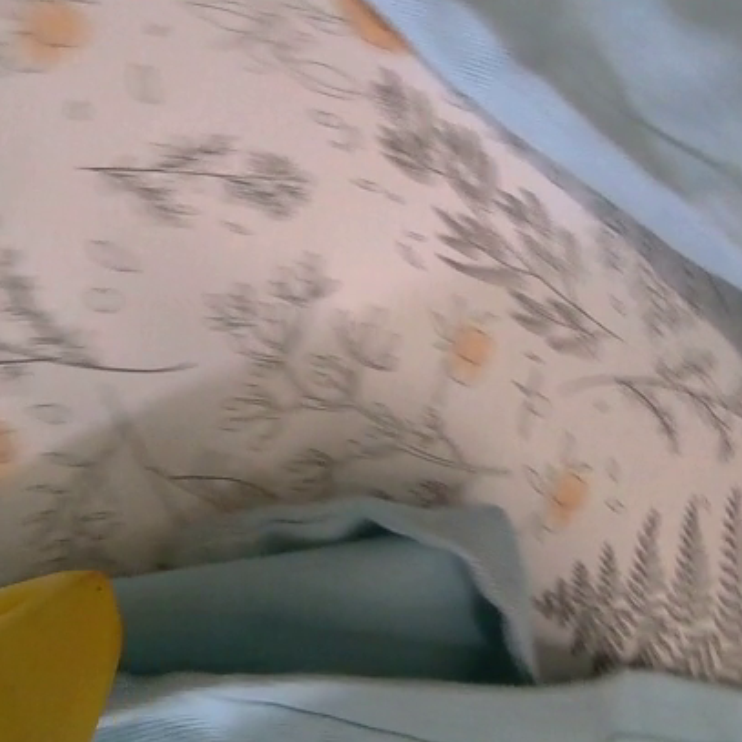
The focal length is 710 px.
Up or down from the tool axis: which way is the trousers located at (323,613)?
down
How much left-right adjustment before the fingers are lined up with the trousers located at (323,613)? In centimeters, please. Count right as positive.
-3.6
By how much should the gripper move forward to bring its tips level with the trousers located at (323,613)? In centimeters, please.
6.2
